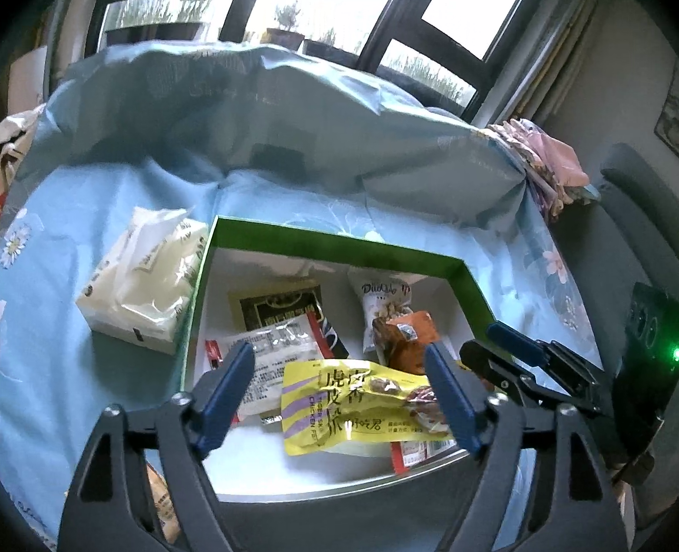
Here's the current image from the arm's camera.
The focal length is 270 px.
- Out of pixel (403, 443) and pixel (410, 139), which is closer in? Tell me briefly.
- Pixel (403, 443), it seems.
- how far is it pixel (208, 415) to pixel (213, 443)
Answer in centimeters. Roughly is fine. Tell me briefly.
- It's about 1 centimeter.
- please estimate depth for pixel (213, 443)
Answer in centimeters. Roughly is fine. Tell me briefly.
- Close to 6 centimeters.
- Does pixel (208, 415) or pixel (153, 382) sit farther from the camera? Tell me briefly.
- My answer is pixel (153, 382).
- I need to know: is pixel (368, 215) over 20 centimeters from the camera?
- yes
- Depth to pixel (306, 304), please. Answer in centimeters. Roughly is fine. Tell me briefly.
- Approximately 23 centimeters.
